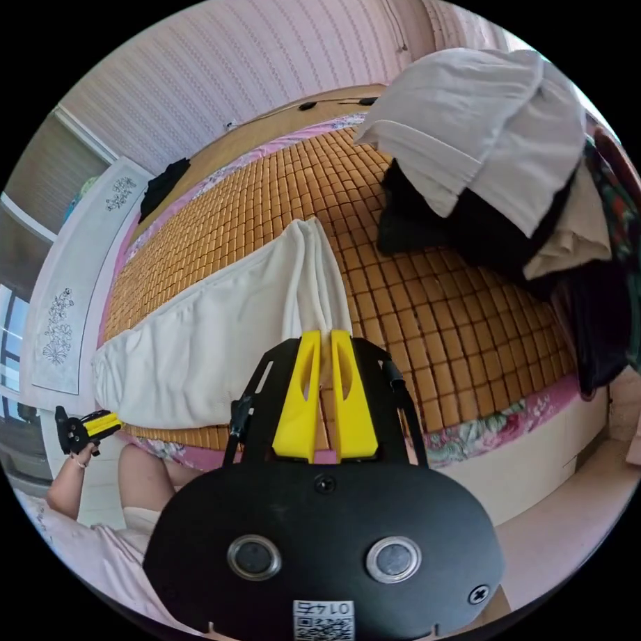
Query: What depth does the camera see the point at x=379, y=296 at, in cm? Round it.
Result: About 26cm.
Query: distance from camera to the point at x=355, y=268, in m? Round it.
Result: 0.28m.
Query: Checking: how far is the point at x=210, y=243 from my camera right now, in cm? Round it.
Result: It's roughly 44cm from the lens.
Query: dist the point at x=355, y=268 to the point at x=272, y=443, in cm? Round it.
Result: Just about 26cm.
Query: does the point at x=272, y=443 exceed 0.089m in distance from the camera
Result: nope
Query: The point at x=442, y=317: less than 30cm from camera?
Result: yep
